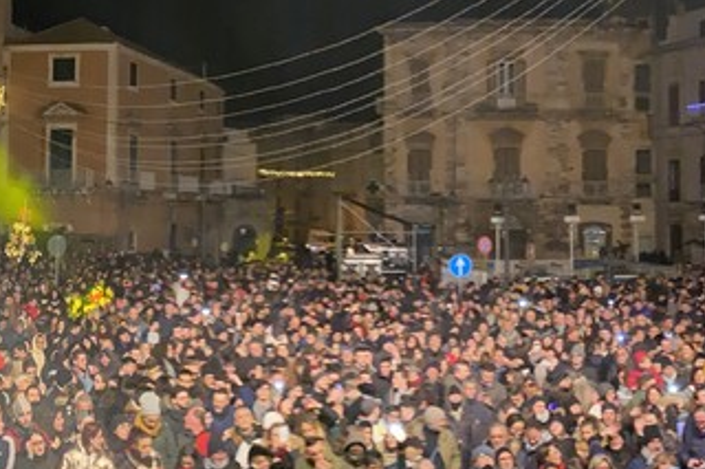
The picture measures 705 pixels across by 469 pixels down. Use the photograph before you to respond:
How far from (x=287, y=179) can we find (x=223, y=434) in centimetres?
5055

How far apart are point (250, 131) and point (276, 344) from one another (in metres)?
48.1

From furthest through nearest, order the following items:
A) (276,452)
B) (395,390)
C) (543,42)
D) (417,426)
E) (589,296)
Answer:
(543,42), (589,296), (395,390), (417,426), (276,452)

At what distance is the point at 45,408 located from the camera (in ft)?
35.9

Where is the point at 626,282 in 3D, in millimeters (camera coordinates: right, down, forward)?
(7130, 1234, 27330)

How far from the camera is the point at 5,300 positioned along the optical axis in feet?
68.5

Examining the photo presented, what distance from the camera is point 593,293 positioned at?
75.1 ft

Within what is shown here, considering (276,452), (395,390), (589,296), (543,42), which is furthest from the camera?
(543,42)

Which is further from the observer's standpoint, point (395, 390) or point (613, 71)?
point (613, 71)

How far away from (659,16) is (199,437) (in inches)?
1787

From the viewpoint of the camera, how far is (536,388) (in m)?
11.9

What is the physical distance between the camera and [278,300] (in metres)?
22.2

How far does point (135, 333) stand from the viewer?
1588 centimetres

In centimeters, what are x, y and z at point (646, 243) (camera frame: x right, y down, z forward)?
(1402, 39, 4992)

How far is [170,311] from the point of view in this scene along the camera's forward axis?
18.6 meters

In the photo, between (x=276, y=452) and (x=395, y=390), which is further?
(x=395, y=390)

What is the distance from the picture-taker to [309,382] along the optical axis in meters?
13.2

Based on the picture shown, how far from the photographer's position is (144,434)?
8.91 metres

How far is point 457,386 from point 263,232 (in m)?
43.1

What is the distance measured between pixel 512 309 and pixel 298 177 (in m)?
41.4

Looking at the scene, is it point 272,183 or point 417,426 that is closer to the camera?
point 417,426

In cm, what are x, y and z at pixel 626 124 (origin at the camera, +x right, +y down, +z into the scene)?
(1323, -532, 5004)

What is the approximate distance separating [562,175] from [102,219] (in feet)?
70.7
